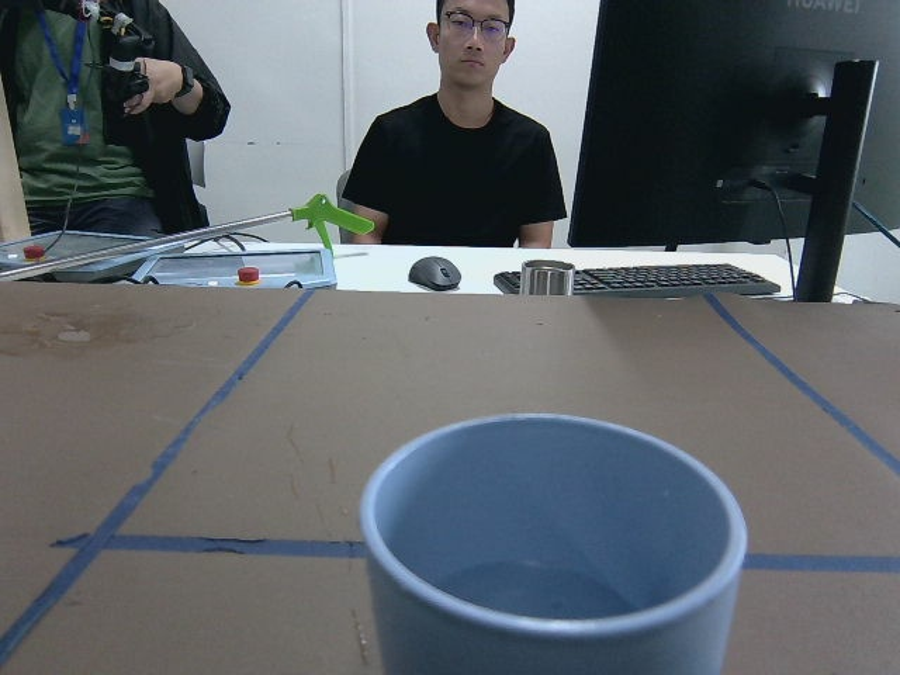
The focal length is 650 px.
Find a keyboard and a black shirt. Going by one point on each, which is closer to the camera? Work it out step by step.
Keyboard: pixel (720, 277), depth ≈ 106.9 cm
Black shirt: pixel (452, 186), depth ≈ 152.3 cm
Comparison: 106.9 < 152.3
Answer: keyboard
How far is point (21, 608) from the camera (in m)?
0.246
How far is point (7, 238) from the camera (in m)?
1.280
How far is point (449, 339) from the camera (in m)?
0.535
